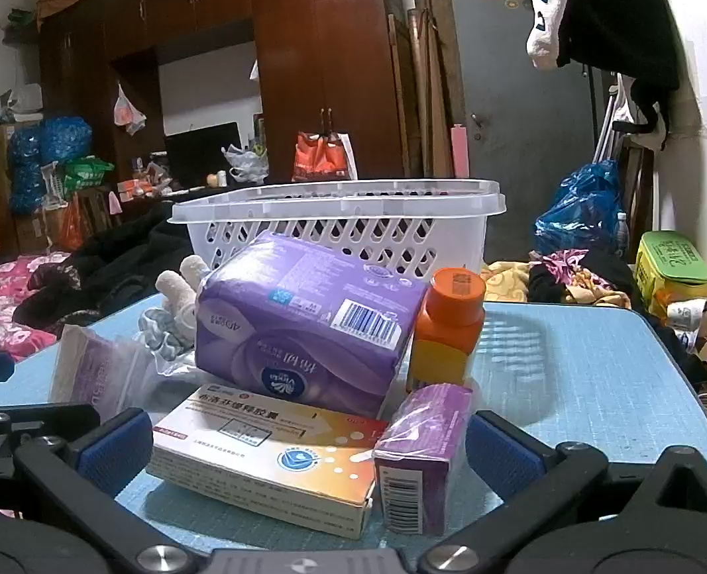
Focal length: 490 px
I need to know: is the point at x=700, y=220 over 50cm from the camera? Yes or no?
Yes.
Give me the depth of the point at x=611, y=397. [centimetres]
About 30.9cm.
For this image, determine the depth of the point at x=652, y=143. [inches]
About 50.7in.
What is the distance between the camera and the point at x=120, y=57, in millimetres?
About 2816mm.
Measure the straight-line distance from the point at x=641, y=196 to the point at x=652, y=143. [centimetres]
About 24.3cm.
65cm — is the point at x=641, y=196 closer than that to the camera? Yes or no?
No.
